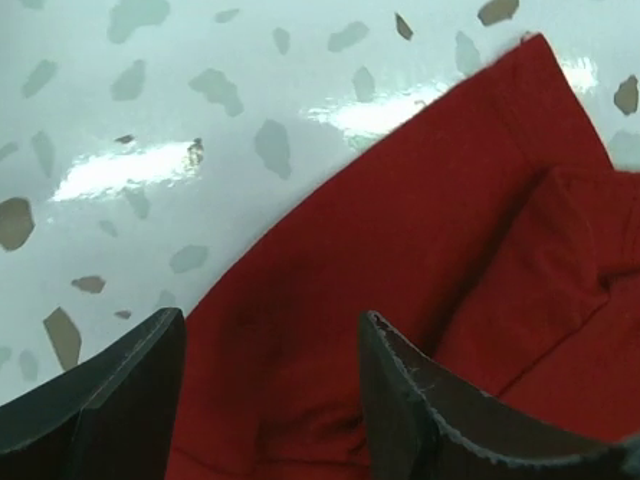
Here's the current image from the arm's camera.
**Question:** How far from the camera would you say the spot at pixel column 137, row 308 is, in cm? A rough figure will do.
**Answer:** Estimated at 19 cm.

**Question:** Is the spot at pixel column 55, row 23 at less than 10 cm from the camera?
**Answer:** No.

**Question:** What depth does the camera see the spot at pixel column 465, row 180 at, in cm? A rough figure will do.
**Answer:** Estimated at 19 cm.

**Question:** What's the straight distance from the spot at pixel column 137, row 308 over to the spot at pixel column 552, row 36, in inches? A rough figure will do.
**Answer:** They're about 7 in apart.

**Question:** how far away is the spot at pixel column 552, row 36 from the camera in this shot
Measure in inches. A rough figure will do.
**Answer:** It's 7 in away.

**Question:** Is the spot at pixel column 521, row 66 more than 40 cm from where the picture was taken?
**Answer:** No.

